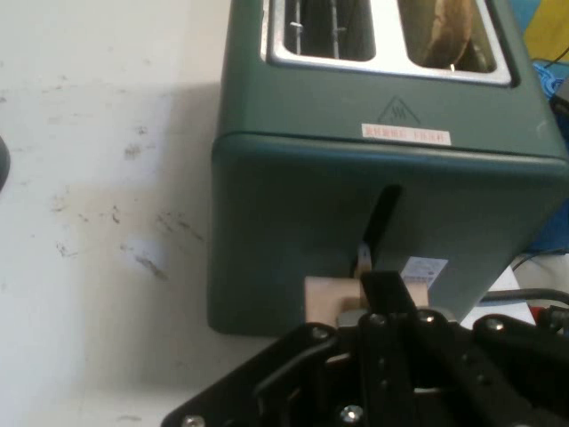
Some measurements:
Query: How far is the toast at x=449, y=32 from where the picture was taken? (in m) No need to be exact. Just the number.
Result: 0.21
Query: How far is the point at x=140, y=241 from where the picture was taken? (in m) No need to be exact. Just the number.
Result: 0.33
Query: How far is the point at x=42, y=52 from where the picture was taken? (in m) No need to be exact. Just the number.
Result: 0.43
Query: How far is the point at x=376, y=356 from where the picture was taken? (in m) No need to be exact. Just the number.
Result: 0.12
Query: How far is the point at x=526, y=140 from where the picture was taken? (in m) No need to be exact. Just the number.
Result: 0.19
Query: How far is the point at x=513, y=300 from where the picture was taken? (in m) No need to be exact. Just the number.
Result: 0.33
